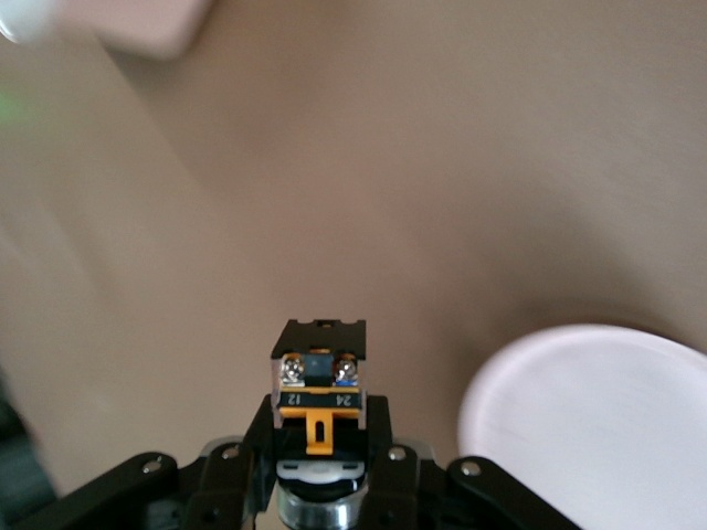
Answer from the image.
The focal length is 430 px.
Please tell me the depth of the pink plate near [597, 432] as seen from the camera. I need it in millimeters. 286 millimeters
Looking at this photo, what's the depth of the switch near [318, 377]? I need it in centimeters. 12.5 centimeters
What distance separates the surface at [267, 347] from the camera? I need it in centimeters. 42.5 centimeters
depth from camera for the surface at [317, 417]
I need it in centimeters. 12.5 centimeters
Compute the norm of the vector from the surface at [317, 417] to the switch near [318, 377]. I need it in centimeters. 1.2 centimeters
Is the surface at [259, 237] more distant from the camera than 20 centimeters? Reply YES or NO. YES
